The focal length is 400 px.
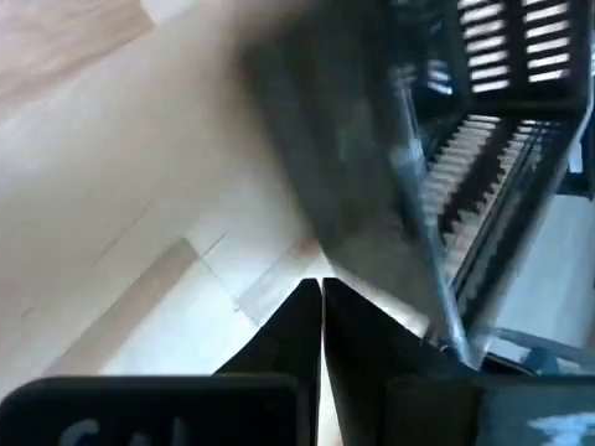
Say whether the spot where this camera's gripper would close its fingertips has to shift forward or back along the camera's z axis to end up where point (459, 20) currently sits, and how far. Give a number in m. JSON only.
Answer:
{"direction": "forward", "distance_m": 0.079}

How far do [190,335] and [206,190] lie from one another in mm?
43

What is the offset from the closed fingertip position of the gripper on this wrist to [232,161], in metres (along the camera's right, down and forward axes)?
(-0.025, -0.038, 0.010)

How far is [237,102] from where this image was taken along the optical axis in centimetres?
11.8

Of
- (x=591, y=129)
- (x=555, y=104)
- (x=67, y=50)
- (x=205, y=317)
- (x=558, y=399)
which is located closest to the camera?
(x=558, y=399)

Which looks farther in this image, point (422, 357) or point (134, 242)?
point (134, 242)

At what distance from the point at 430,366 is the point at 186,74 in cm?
9.0

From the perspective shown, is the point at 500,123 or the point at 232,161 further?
the point at 500,123

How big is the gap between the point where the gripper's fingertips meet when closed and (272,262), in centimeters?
3.0

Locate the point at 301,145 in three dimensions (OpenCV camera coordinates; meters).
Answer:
(0.001, -0.025, 0.130)

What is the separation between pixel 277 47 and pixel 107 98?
0.05 metres

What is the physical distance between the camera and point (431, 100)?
0.20 m

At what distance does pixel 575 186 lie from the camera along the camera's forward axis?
1.811ft

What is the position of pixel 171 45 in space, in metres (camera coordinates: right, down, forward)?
(-0.032, -0.046, 0.102)

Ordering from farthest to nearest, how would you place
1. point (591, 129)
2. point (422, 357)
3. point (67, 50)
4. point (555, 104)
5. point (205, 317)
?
1. point (591, 129)
2. point (555, 104)
3. point (205, 317)
4. point (67, 50)
5. point (422, 357)

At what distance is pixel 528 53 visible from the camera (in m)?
0.19

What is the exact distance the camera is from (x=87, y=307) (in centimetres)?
9.4

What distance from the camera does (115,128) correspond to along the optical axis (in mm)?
94

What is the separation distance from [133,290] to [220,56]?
0.07 m

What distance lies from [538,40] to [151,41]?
173 millimetres

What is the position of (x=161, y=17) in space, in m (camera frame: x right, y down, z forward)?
(-0.034, -0.051, 0.099)

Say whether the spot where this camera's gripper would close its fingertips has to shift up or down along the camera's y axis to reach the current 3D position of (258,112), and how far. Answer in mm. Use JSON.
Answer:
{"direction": "up", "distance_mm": 54}

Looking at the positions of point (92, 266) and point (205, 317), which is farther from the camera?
point (205, 317)

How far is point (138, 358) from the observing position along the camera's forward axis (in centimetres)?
10.5

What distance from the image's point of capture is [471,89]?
20.5 centimetres

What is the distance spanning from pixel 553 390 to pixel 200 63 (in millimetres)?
105

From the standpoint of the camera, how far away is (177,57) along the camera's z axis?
0.10 metres
